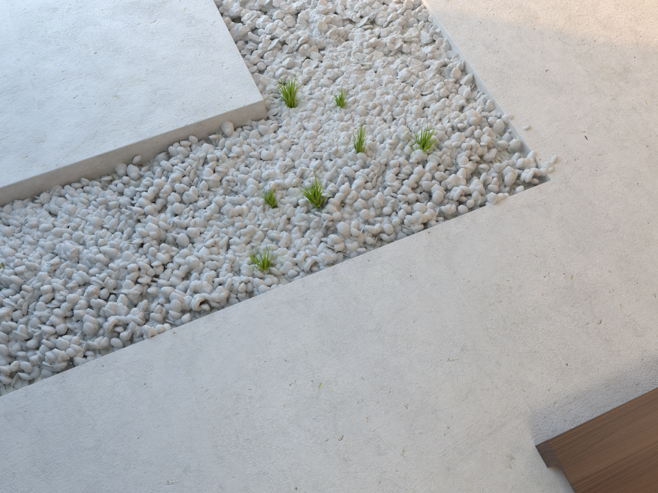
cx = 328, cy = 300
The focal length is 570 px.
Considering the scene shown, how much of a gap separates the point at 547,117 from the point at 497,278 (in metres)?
0.73

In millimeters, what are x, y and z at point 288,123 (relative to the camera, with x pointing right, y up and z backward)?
(-152, 670, -2151)

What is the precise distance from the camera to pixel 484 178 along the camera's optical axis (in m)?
2.03

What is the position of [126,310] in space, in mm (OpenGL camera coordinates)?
(-658, -34, -1848)

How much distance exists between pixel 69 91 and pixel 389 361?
5.08 ft

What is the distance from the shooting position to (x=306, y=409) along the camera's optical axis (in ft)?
5.61

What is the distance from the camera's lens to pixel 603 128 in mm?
2134

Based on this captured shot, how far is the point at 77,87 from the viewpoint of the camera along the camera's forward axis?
212 centimetres

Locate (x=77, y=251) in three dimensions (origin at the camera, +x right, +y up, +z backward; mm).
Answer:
(-851, 165, -1920)

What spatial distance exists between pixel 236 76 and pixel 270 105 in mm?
164

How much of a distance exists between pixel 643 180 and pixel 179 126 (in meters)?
1.69

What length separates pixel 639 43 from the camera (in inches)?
90.7

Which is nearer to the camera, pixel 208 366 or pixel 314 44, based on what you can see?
pixel 208 366

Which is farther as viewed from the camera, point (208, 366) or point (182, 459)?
point (208, 366)

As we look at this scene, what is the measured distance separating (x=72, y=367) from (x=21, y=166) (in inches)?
29.4

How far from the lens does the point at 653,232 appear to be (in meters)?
1.96

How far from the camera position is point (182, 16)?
7.45 feet

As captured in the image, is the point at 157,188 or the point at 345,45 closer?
the point at 157,188

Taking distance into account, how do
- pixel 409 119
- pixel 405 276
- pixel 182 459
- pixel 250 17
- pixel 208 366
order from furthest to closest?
pixel 250 17, pixel 409 119, pixel 405 276, pixel 208 366, pixel 182 459

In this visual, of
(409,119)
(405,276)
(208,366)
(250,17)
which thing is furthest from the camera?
(250,17)

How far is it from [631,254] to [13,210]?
84.9 inches

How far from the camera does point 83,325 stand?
6.06 ft

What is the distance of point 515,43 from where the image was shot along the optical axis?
7.55 feet
